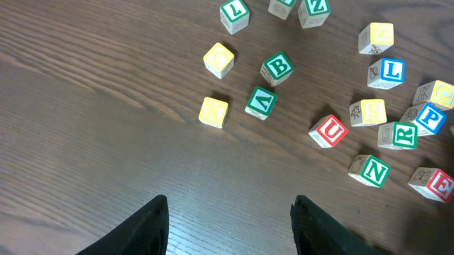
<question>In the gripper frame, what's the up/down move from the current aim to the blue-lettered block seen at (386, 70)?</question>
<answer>1.0 centimetres up</answer>
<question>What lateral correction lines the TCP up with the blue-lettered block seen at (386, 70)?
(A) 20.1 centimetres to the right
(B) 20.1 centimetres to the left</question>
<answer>A</answer>
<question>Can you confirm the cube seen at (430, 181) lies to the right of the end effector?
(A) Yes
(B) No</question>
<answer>A</answer>
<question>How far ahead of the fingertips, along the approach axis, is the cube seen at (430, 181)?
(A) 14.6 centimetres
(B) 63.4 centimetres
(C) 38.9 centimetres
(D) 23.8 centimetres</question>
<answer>A</answer>
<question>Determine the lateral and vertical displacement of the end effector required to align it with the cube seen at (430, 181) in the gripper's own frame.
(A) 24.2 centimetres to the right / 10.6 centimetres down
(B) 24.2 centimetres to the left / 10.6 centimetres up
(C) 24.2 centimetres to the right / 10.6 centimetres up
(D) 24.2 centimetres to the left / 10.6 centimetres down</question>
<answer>A</answer>
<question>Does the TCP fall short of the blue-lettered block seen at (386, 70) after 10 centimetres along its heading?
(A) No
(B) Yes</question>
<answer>B</answer>
